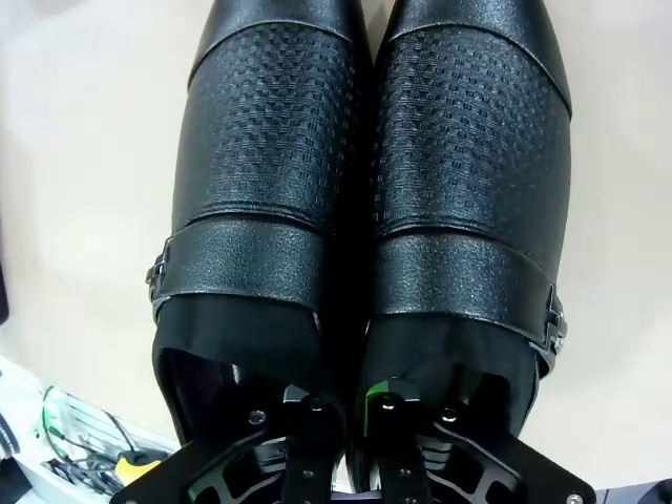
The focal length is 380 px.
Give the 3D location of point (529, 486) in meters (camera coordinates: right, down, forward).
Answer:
(0.045, 0.054, 0.072)

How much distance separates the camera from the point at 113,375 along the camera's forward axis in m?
0.26

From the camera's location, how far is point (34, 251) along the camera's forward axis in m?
0.24

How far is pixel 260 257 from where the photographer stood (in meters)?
0.10

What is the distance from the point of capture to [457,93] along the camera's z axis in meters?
0.11

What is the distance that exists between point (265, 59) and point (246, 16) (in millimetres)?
23

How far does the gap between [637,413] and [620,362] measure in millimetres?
54

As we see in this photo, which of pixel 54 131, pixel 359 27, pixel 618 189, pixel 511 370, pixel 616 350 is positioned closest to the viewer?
pixel 511 370

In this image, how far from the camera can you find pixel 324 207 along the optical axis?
0.376 feet

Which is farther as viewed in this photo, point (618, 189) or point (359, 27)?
point (618, 189)

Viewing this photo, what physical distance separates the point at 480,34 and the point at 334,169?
7.0 cm

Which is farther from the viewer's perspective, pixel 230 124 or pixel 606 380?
pixel 606 380

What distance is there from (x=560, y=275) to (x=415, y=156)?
0.377 feet

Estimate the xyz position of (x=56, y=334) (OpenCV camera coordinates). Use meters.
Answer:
(-0.249, 0.066, 0.263)

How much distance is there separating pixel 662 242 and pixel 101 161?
33.4cm

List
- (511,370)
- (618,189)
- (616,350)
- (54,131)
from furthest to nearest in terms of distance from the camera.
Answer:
(54,131), (616,350), (618,189), (511,370)

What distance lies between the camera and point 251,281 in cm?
10.3

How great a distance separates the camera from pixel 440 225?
4.09 inches

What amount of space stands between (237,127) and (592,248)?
6.81 inches

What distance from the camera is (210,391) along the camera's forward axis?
11.3 centimetres

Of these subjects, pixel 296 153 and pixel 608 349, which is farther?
pixel 608 349

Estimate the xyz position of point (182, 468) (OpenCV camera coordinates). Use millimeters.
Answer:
(-40, 52, 80)

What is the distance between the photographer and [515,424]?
0.10 metres
